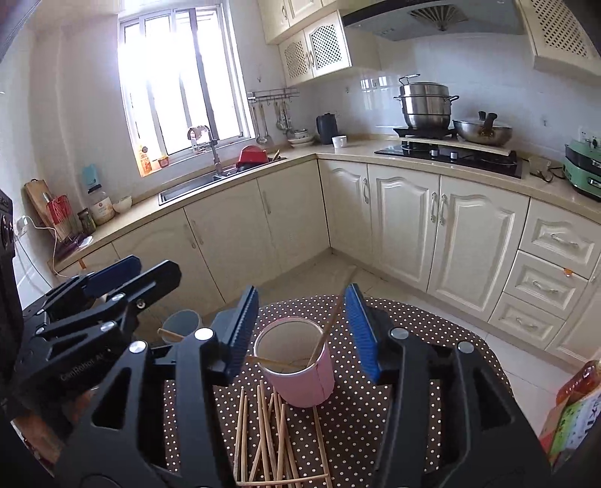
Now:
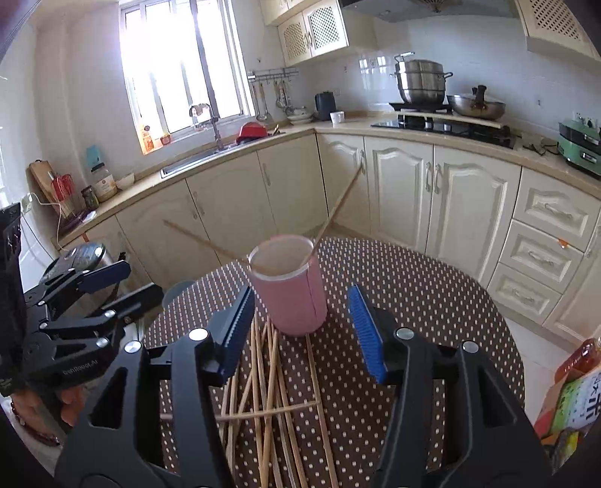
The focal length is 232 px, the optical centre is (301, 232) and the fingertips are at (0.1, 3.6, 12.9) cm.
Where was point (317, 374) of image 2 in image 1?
[325, 446]
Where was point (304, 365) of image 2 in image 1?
[312, 437]
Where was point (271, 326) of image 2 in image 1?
[277, 398]
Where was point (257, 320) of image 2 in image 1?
[263, 389]
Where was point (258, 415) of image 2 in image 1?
[269, 484]
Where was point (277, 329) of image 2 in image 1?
[284, 401]
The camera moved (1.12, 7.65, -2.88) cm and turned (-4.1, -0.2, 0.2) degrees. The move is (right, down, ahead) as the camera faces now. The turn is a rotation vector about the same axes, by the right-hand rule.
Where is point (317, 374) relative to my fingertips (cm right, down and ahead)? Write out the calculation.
In image 1: (325, 446)
Lens distortion: too large to triangulate
Estimated depth ≈ 23.3 cm
Right of the camera ≈ 1.9 cm
Down from the camera ≈ 16.6 cm
From the fingertips = (right, down, depth) − fingertips = (1.9, 16.6, 23.3) − (0.1, 3.6, 12.9) = (1.8, 13.0, 10.4) cm
Is that point where the fingertips would close? no
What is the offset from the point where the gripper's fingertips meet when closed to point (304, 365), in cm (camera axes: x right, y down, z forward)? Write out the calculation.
In image 1: (312, 437)
Lens distortion: too large to triangulate
Estimated depth ≈ 24.7 cm
Right of the camera ≈ 0.4 cm
Down from the camera ≈ 16.0 cm
From the fingertips = (right, down, depth) − fingertips = (0.4, 16.0, 24.7) − (0.1, 3.6, 12.9) = (0.3, 12.4, 11.8) cm
Is that point where the fingertips would close? no
